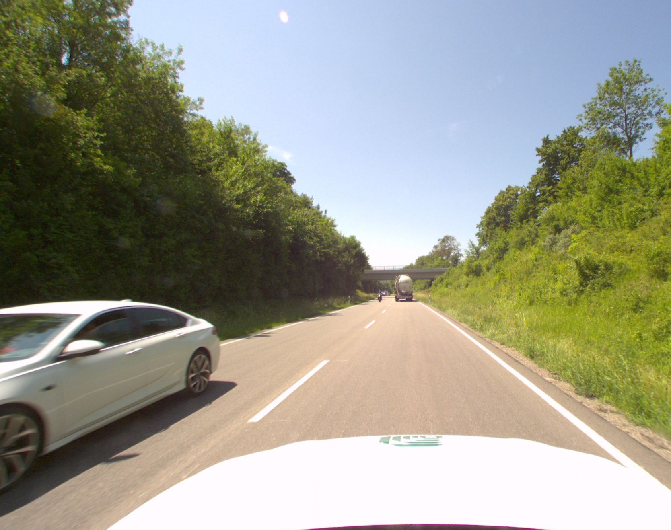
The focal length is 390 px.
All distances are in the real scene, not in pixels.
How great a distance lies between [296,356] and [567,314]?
12.5m

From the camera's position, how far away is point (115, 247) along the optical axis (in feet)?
50.6

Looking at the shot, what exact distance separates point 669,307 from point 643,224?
498 inches

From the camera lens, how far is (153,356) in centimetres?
526

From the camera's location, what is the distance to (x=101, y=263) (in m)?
15.1

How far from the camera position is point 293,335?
1438cm

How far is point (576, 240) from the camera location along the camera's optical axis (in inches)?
973

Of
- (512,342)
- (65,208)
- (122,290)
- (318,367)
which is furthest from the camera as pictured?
(122,290)

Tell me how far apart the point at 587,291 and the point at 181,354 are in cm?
1592

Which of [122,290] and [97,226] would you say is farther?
[122,290]

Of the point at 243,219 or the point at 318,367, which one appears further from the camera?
the point at 243,219

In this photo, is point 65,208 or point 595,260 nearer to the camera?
point 65,208

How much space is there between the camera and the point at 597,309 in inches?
525

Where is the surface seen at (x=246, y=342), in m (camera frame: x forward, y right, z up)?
(7.94, -1.64, -1.49)

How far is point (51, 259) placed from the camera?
43.4ft

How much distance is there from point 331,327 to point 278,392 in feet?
36.7

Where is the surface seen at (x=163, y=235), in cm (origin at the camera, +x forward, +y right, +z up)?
(1834, -707, 117)

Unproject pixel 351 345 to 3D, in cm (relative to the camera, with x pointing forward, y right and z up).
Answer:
(1103, 53, -226)

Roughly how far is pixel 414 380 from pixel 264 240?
24.0 m

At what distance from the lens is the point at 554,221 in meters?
34.3

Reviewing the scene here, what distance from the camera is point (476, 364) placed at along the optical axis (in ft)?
23.7

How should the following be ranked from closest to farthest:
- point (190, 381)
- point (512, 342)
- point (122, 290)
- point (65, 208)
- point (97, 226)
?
point (190, 381)
point (512, 342)
point (65, 208)
point (97, 226)
point (122, 290)

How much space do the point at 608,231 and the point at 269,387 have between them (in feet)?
77.5
